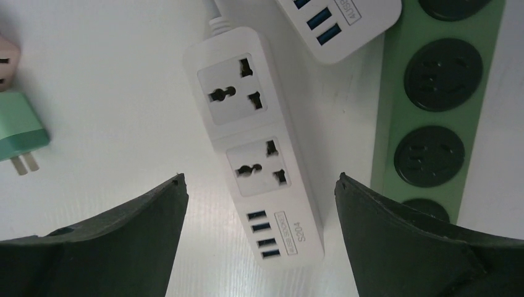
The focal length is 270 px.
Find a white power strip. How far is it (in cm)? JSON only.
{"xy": [228, 62], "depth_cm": 15.1}
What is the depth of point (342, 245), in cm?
21.1
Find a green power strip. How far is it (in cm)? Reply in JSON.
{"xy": [441, 39], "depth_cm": 13.3}
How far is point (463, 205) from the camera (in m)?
0.187
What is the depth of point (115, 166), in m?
0.217
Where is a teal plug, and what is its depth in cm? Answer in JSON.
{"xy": [24, 136], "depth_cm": 19.8}
